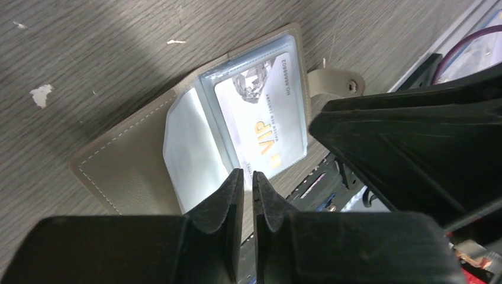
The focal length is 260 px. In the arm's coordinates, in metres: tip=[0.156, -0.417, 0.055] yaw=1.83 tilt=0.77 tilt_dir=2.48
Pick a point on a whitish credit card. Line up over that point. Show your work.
Whitish credit card: at (257, 94)
Spot straight below the gripper: (220, 155)
Error right in the image ≈ 0.026 m
Error up in the image ≈ 0.038 m
Image right, in the arm's axes = (cos(yaw), sin(yaw)) = (cos(1.83), sin(1.83)) = (-0.256, 0.967)
Image up, in the arm's axes = (-sin(yaw), cos(yaw)) = (-0.967, -0.256)
Move = error right × image right + error up × image up = 0.026 × (-0.256, 0.967) + 0.038 × (-0.967, -0.256) = (-0.043, 0.015) m
Goal = tip + move = (0.156, -0.417) + (-0.043, 0.015) = (0.113, -0.402) m
Distance to move = √((-0.043)² + 0.015²) = 0.046 m
Lined up before the move (within 0.02 m)? 0.046 ≥ 0.02, so no
